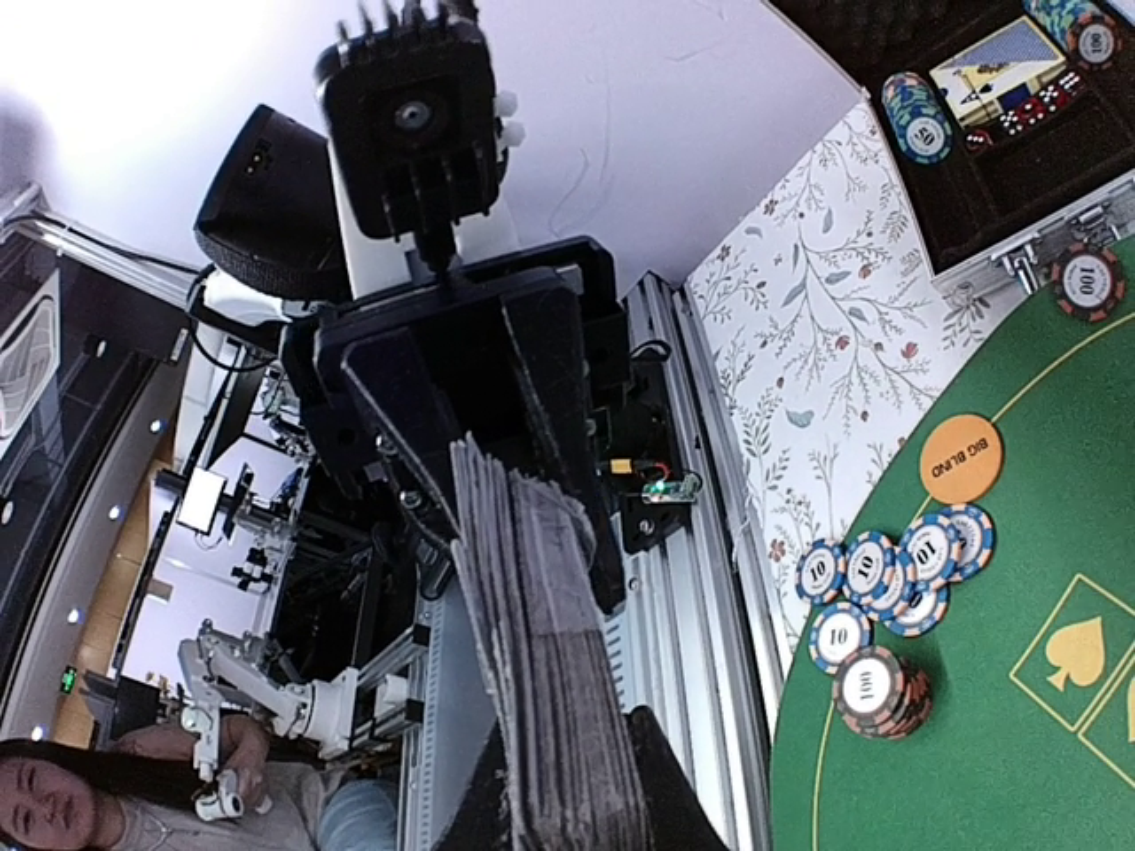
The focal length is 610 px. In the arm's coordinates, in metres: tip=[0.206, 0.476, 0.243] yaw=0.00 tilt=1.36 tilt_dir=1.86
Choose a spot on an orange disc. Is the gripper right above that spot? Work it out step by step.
Orange disc: at (963, 452)
Where the gripper would land: (1002, 749)
Offset right in the image ≈ 0.037 m (measured parallel to the ground, though from here the point appears left of the landing spot)
Offset up in the image ≈ 0.143 m
Image right, in the arm's axes = (cos(yaw), sin(yaw)) = (cos(0.00), sin(0.00)) = (1.000, 0.000)
Image up, in the arm's axes = (-sin(yaw), cos(yaw)) = (0.000, 1.000)
Move = offset right × image right + offset up × image up = 0.037 × (1.000, 0.000) + 0.143 × (0.000, 1.000) = (0.037, 0.143) m
Goal = tip + move = (0.206, 0.476) + (0.037, 0.143) = (0.243, 0.619) m
Distance to move = √(0.037² + 0.143²) = 0.148 m
Lined up (within 0.02 m)? 0.148 ≥ 0.02, so no
